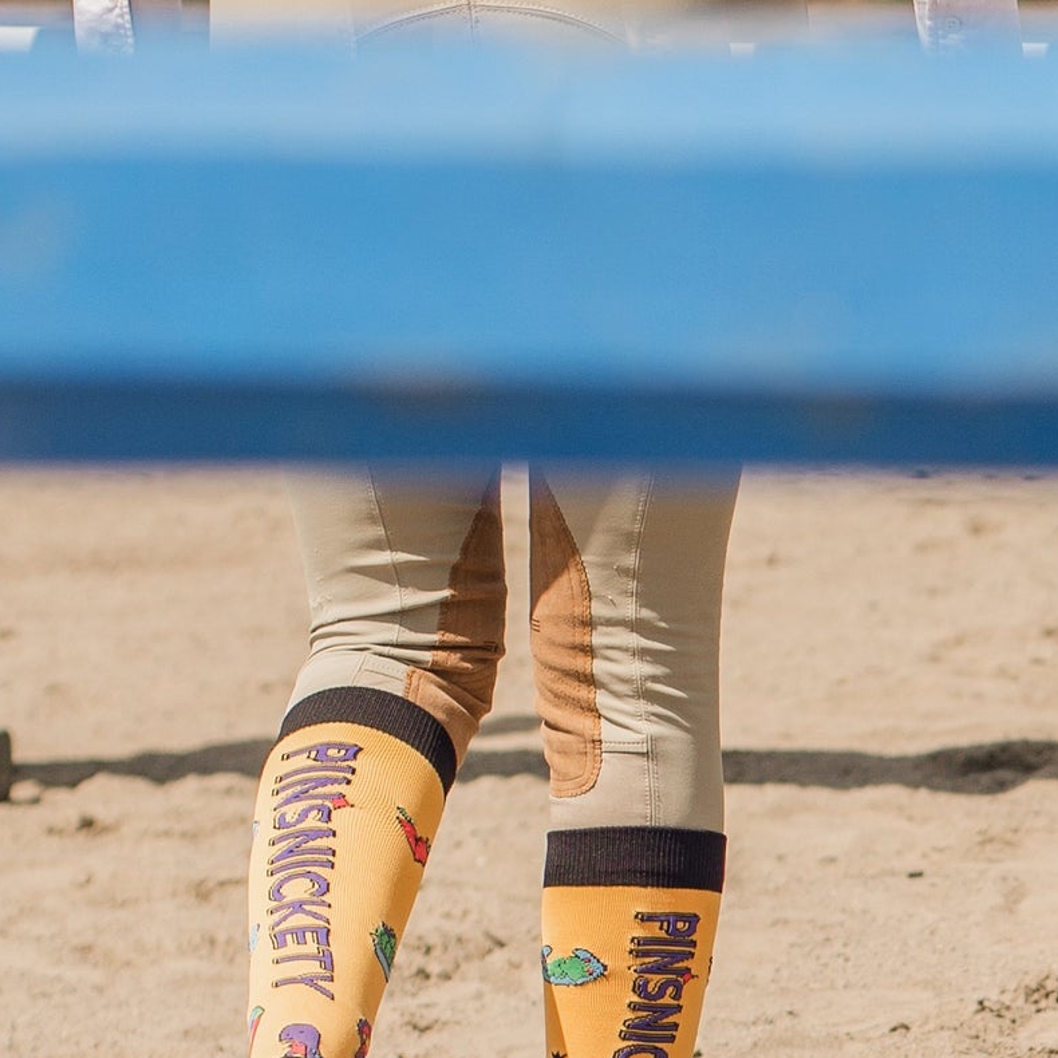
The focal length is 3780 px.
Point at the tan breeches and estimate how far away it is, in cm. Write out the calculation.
Location: (583, 622)
Edge pixels: (297, 525), (719, 706)
Size in the image = √((719 − 297)² + (706 − 525)²) = 459 px
Actual size ≈ 30.3 cm
Distance from the camera = focal length × actual size ÷ size in the image = 3780 × 30.3 ÷ 459 = 249.5 cm
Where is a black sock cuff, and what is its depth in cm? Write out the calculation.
Location: (635, 859)
Edge pixels: (547, 857), (726, 859)
Size in the image = √((726 − 547)² + (859 − 857)²) = 179 px
Actual size ≈ 11.8 cm
Distance from the camera = focal length × actual size ÷ size in the image = 3780 × 11.8 ÷ 179 = 249.2 cm
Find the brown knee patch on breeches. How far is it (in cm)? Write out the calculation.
Location: (565, 650)
Edge pixels: (537, 473), (577, 794)
Size in the image = √((577 − 537)² + (794 − 473)²) = 323 px
Actual size ≈ 21.3 cm
Distance from the camera = focal length × actual size ÷ size in the image = 3780 × 21.3 ÷ 323 = 249.3 cm
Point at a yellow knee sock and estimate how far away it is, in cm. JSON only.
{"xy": [622, 1019], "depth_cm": 250.4}
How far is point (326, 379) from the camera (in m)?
1.432
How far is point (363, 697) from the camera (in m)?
2.499
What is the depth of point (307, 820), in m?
2.462
